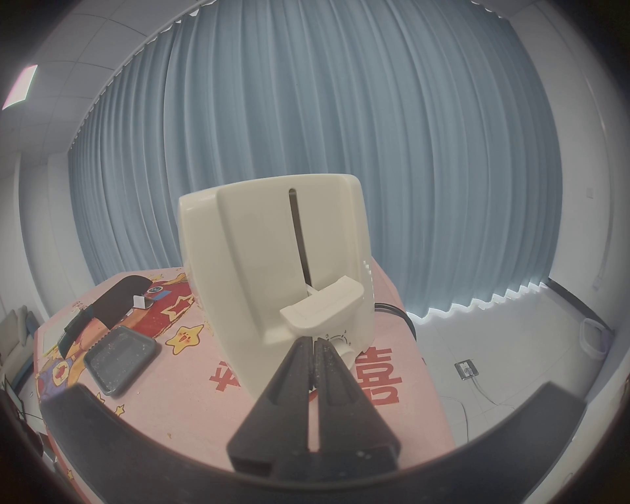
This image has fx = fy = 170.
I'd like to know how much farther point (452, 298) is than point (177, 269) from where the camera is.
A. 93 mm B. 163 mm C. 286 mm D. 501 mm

D

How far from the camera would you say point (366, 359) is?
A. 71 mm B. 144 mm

B

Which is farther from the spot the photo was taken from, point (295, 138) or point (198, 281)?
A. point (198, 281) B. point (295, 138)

B

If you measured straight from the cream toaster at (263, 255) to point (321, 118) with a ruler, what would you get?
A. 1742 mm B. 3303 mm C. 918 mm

C

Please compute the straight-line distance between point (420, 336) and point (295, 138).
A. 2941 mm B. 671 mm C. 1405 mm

C

